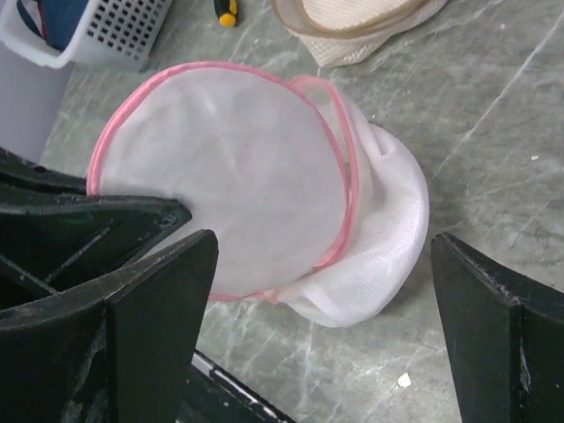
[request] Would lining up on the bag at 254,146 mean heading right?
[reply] no
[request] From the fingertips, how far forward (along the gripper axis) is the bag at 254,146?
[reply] 9.9 cm
